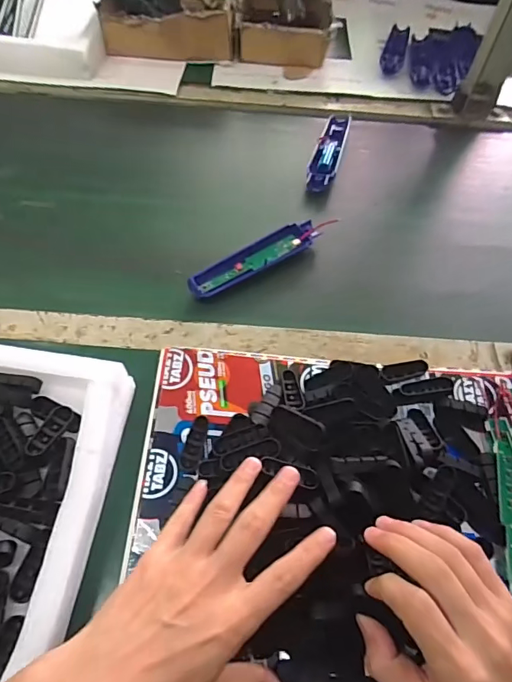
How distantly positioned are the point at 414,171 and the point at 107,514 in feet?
2.08

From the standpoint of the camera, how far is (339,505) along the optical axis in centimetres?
31.9

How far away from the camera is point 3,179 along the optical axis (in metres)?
0.59

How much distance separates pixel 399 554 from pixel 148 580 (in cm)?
15.6

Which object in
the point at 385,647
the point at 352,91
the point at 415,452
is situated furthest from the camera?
the point at 352,91

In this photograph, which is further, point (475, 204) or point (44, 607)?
point (475, 204)

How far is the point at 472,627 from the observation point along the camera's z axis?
253 mm

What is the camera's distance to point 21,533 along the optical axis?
32.2cm

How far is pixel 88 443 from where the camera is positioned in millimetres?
353

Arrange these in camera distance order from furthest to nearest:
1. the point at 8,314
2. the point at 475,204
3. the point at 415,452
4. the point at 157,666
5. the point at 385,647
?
the point at 475,204 → the point at 8,314 → the point at 415,452 → the point at 385,647 → the point at 157,666

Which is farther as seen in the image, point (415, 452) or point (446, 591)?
point (415, 452)

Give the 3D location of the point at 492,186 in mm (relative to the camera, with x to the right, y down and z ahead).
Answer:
(342, -224, 651)

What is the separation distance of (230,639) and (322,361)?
25.3 centimetres

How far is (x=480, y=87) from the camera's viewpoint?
0.67 meters

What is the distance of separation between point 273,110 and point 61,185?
34.7 centimetres

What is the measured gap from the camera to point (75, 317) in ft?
1.54

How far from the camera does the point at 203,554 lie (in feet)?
0.92

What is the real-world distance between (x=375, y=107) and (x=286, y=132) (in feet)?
0.48

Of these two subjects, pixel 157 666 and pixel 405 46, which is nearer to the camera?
pixel 157 666

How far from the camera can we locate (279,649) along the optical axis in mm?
312

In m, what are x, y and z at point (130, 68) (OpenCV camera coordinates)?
(-0.205, -0.445, 0.732)

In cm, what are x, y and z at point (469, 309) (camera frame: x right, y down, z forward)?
(29.2, -4.3, 61.5)
